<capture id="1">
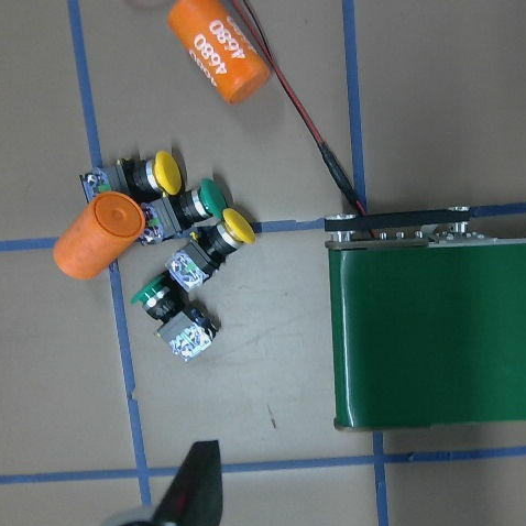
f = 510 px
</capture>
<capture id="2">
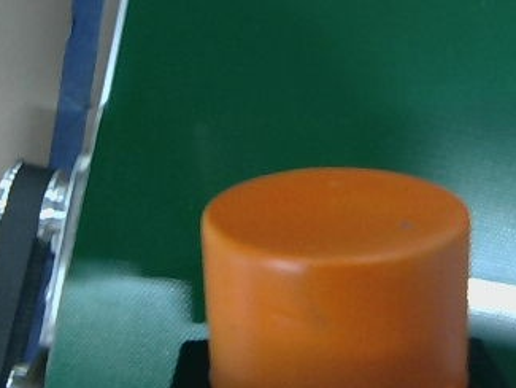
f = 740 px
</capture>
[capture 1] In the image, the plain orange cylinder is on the left.
